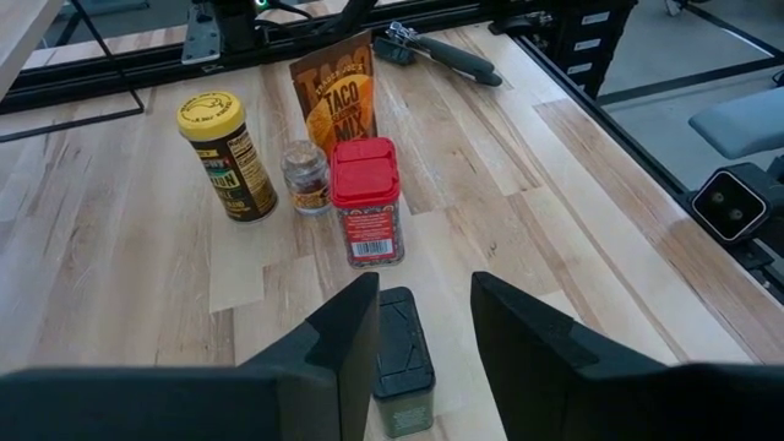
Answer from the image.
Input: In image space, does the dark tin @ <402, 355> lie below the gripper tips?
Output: yes
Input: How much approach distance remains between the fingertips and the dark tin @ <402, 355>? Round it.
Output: ~6 centimetres
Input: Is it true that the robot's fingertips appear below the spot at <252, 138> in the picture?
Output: yes
